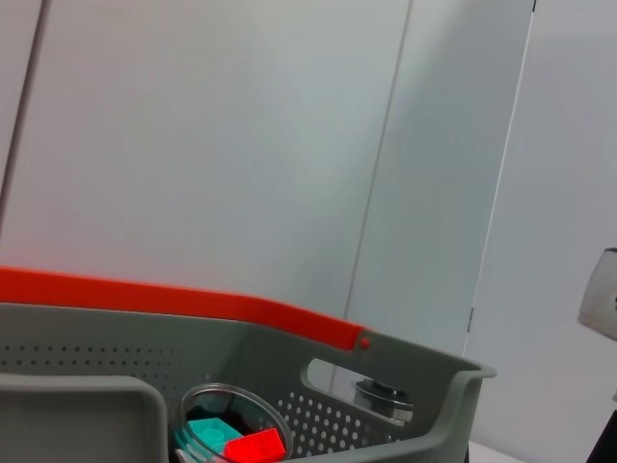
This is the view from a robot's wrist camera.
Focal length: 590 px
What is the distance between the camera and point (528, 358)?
Approximately 94.0 cm.
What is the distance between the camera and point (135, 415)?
Approximately 18.9 cm.
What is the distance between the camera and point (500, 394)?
Approximately 96.0 cm.
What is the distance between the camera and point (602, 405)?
Approximately 86.4 cm.
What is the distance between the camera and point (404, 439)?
Approximately 44.0 cm.
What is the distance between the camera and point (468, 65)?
Approximately 85.0 cm.
